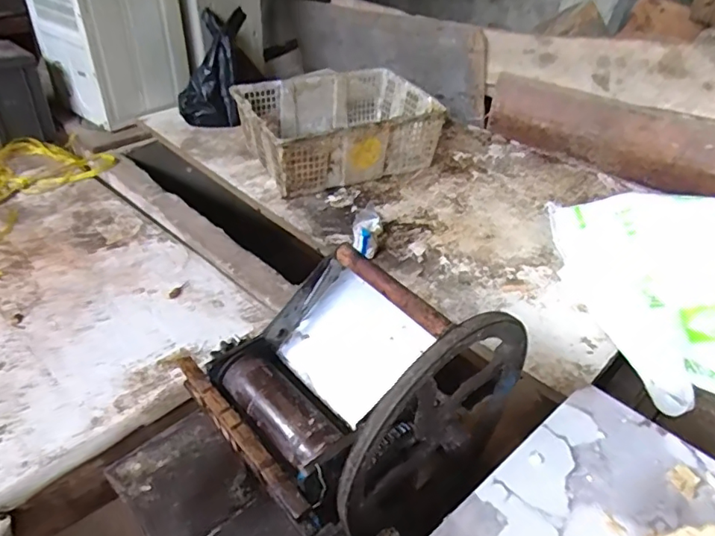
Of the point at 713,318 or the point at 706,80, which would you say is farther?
the point at 706,80

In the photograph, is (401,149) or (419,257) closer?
(419,257)

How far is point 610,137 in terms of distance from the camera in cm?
142.4

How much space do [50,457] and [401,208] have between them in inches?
33.57

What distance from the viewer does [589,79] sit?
4.649 ft

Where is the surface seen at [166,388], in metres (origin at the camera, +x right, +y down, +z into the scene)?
(-0.310, 0.195, 0.871)

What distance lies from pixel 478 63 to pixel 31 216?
4.168 feet

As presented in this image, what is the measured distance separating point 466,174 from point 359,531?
1.002m

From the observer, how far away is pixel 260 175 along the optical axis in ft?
4.461

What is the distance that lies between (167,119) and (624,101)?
126.2 centimetres

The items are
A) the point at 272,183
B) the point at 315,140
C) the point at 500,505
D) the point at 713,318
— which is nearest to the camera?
the point at 500,505

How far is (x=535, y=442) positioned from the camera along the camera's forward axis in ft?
1.747

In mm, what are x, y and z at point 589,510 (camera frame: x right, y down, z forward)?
(205, 215, 476)

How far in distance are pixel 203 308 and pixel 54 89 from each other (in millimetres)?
1281

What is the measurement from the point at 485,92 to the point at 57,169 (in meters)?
1.237

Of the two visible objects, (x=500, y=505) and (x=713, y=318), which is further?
(x=713, y=318)

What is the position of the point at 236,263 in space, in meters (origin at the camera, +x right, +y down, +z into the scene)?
(-0.257, -0.009, 1.140)

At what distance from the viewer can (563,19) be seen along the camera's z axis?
1.472 m

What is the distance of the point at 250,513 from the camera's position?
2.284 feet

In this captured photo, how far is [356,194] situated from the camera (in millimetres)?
1326

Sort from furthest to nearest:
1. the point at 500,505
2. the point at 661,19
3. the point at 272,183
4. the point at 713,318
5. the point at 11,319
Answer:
the point at 661,19 > the point at 272,183 > the point at 11,319 > the point at 713,318 > the point at 500,505

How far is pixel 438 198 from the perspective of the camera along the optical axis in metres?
1.320

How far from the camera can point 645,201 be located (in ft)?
3.186
